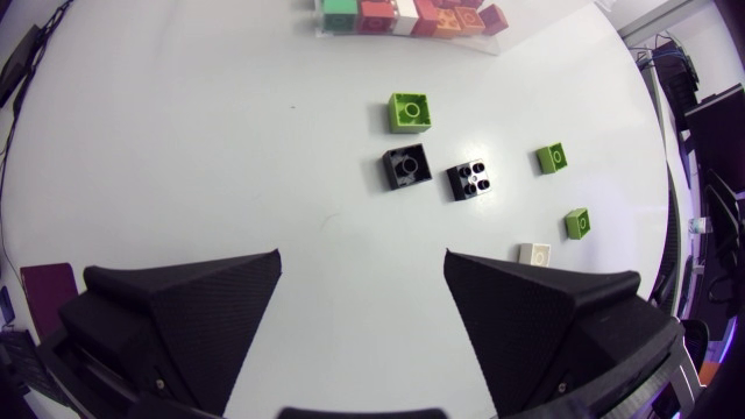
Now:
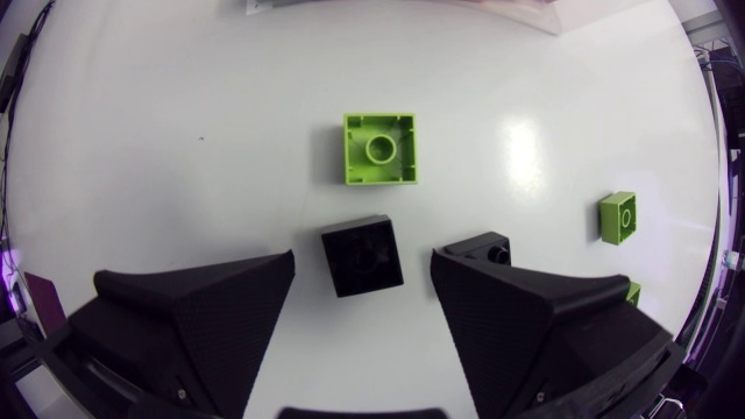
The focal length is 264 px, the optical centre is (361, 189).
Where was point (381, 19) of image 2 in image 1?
[398, 48]
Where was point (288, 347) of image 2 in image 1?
[354, 251]
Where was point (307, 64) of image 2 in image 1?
[361, 70]
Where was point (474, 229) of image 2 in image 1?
[461, 160]
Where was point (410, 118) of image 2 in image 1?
[424, 96]
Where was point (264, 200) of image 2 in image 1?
[341, 144]
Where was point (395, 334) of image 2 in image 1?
[426, 231]
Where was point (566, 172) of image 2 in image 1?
[509, 132]
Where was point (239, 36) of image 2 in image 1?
[314, 49]
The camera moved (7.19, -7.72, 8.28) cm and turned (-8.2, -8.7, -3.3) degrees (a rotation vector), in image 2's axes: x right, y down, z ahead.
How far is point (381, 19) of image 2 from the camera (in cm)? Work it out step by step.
In image 1: (398, 48)
Lens distortion: too large to triangulate
Depth by eye ≈ 13.1 cm
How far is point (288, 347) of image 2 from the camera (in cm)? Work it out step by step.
In image 1: (354, 251)
Lens distortion: too large to triangulate
Depth by eye ≈ 13.9 cm
